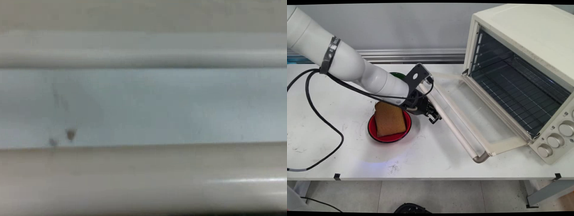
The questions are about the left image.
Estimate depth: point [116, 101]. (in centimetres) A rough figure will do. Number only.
28
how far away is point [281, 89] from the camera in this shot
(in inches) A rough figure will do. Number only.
12
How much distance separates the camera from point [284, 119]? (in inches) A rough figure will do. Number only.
12
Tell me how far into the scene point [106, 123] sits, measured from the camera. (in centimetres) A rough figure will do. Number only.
28
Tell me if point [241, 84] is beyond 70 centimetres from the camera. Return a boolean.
False
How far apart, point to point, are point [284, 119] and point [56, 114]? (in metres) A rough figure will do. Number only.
0.15
